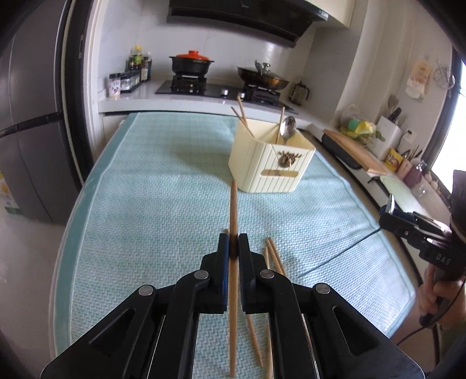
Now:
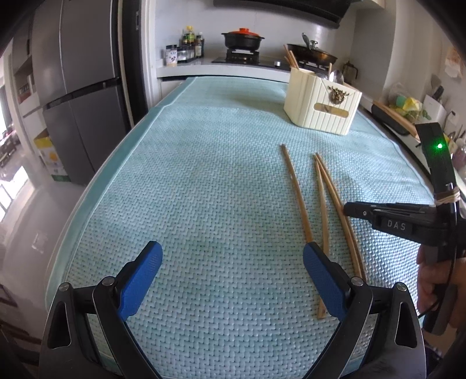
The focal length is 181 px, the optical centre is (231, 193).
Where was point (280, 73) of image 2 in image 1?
[227, 106]
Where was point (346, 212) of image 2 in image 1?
hidden
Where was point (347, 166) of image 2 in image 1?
[293, 240]
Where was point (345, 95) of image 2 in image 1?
[297, 157]
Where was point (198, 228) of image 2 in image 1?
hidden
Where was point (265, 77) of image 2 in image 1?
[210, 110]
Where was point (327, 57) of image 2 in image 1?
[279, 82]
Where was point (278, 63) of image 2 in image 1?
[226, 92]
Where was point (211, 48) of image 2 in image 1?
[159, 69]
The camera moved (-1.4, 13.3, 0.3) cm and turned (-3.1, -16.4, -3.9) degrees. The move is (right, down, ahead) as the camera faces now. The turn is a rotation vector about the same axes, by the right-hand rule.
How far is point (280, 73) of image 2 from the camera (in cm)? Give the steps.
Same point in image 1: (227, 106)
Lens distortion: too large to triangulate
Estimated depth: about 64.8 cm
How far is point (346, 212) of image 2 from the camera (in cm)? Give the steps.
Same point in image 1: hidden, so can't triangulate
Estimated depth: about 19.1 cm
